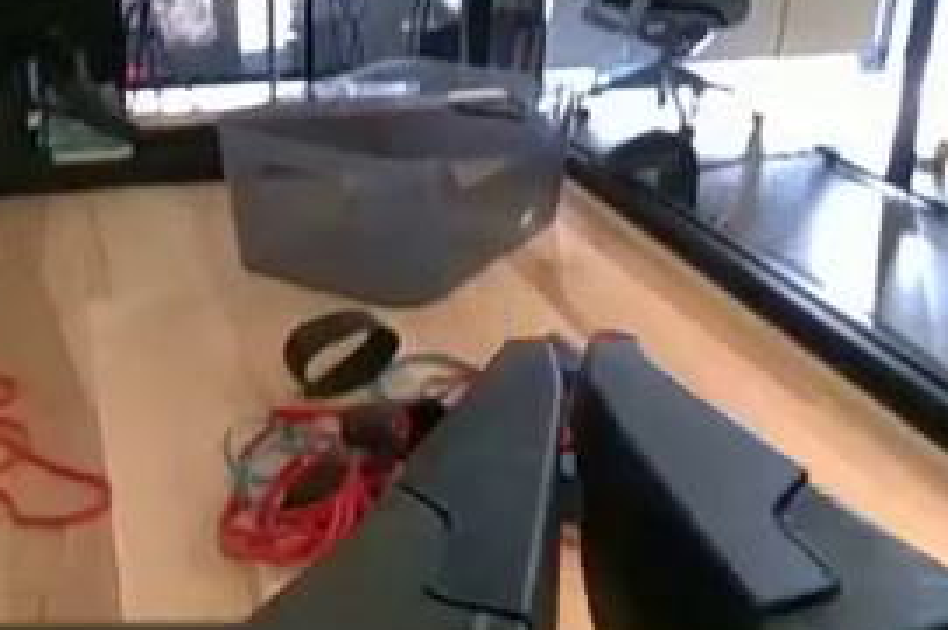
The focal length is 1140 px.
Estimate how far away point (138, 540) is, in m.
0.388
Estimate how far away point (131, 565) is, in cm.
37.6
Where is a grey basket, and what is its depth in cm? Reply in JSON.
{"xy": [397, 190], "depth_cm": 54.7}
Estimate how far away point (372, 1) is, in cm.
329.9
